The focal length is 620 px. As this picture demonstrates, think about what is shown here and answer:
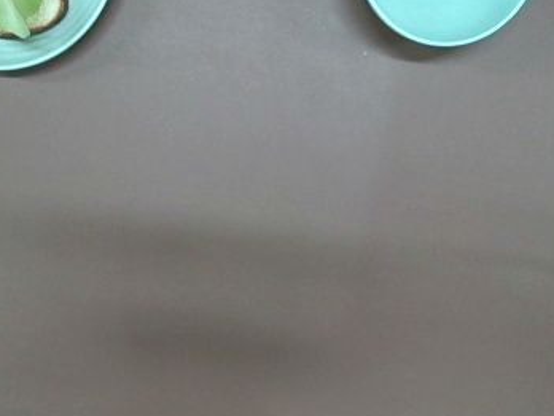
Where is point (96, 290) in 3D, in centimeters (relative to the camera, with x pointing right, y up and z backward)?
(-15.8, -7.3, -52.8)

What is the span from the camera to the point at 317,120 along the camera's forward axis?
0.519m

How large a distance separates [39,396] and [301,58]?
376mm

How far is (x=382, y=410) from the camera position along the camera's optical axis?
1.835 ft

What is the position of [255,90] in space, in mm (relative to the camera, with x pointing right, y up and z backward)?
(-18, 95, -513)

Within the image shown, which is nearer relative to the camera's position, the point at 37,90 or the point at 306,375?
the point at 37,90

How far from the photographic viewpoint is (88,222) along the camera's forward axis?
1.705ft

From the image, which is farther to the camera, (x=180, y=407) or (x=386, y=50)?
(x=180, y=407)

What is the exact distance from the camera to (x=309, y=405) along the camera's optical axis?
21.83 inches

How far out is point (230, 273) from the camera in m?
0.532

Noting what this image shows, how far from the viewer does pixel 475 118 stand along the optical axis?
1.729ft

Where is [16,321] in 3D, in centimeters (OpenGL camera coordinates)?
(-23.1, -10.0, -52.8)

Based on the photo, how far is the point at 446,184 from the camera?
0.533 m

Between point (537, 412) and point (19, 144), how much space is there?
1.702 ft

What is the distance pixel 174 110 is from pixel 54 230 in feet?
0.474

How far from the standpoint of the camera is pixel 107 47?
1.644ft

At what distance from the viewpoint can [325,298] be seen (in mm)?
541

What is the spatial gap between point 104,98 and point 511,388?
44.2cm

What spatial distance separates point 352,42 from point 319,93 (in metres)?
0.048

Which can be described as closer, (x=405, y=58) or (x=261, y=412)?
(x=405, y=58)

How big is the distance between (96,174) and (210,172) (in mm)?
96
